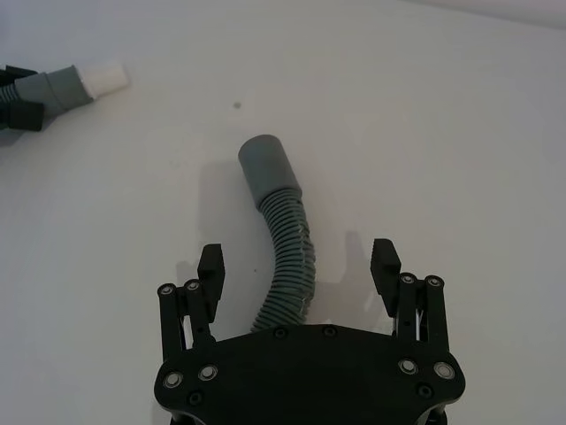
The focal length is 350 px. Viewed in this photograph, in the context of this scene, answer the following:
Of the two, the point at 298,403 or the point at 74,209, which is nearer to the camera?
the point at 298,403

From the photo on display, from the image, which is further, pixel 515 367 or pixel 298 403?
pixel 515 367

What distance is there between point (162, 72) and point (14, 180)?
0.383ft

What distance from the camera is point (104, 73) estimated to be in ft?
0.769

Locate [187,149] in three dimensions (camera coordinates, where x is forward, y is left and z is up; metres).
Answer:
(0.221, 0.062, 0.040)

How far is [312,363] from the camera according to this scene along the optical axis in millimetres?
105

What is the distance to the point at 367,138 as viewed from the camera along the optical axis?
0.228 meters

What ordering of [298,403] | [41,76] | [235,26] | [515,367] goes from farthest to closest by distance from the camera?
[235,26], [41,76], [515,367], [298,403]

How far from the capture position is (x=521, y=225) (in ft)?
0.673

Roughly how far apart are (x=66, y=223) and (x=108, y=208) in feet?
0.079

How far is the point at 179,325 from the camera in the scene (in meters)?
0.133

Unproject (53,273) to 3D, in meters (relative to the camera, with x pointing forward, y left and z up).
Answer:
(0.187, 0.126, -0.033)

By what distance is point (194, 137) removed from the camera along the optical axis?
8.82 inches

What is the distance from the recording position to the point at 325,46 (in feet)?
0.857

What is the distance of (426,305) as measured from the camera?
0.139 meters

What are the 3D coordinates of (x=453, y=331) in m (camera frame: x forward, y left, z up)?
(0.180, -0.088, -0.062)

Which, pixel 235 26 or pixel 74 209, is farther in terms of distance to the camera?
pixel 235 26

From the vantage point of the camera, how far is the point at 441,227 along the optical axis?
0.203 metres

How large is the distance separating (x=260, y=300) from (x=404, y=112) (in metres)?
0.159

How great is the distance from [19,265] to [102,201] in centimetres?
5.4

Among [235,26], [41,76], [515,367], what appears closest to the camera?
[515,367]

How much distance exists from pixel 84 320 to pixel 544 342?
0.786 ft
